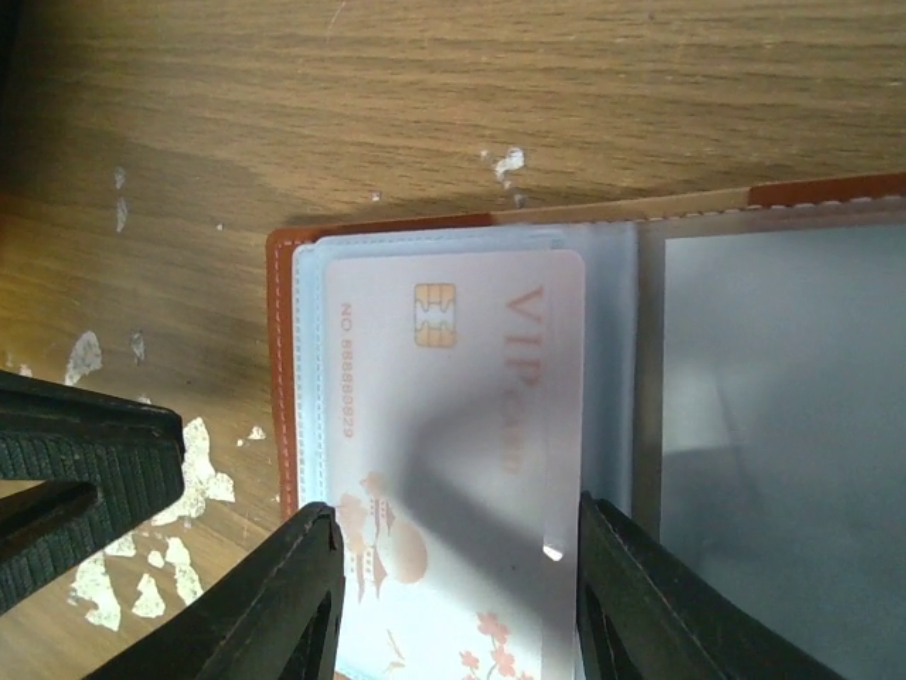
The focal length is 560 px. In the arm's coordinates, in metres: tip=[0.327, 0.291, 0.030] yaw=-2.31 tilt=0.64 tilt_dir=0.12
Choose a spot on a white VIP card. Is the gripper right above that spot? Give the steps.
White VIP card: pixel (450, 354)
Where the gripper would land: (469, 524)
Error right in the picture ≈ -0.004 m
Error up in the picture ≈ 0.031 m
Picture right, in the arm's axes = (cos(yaw), sin(yaw)) = (cos(-2.31), sin(-2.31)) = (-0.674, -0.739)
Picture up, in the arm's axes = (-sin(yaw), cos(yaw)) = (0.739, -0.674)
Move = error right × picture right + error up × picture up = -0.004 × (-0.674, -0.739) + 0.031 × (0.739, -0.674) = (0.026, -0.018) m
New position = tip + move = (0.327, 0.291) + (0.026, -0.018) = (0.353, 0.273) m
Distance to move = √(0.026² + (-0.018)²) = 0.032 m
Lined up (within 0.02 m)? 0.032 ≥ 0.02, so no
